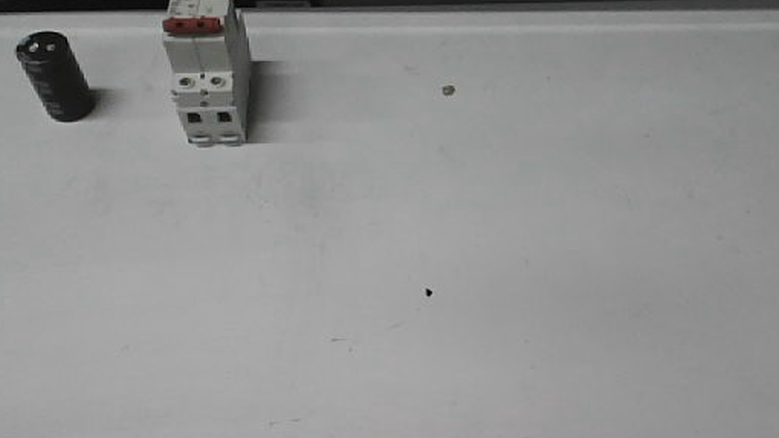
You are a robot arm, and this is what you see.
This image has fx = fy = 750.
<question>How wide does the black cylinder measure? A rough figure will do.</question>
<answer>29 mm</answer>
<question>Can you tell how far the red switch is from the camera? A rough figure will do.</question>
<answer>440 mm</answer>
